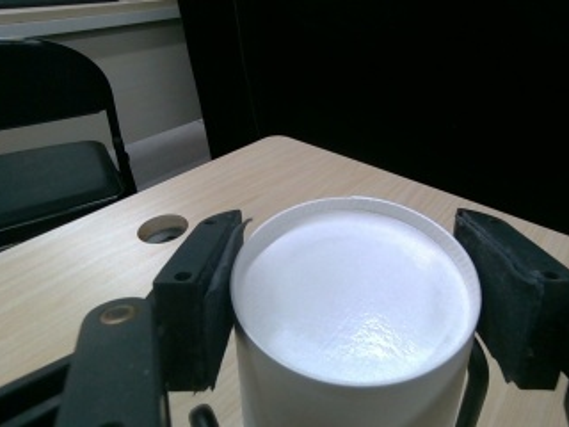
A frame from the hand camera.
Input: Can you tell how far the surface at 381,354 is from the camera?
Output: ~0.075 metres.
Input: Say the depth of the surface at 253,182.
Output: ~0.475 metres.
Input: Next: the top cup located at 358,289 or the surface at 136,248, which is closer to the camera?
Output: The top cup located at 358,289.
